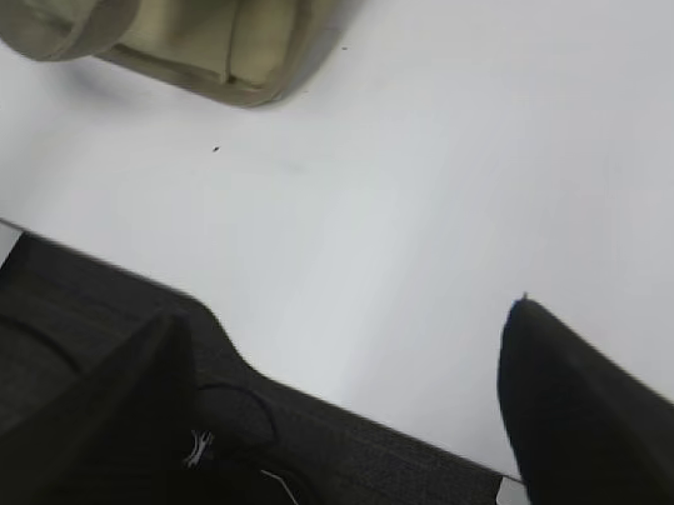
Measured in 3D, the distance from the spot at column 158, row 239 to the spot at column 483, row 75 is 22.0 cm.
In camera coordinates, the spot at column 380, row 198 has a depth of 35.5 cm.
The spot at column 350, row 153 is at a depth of 36.5 cm.
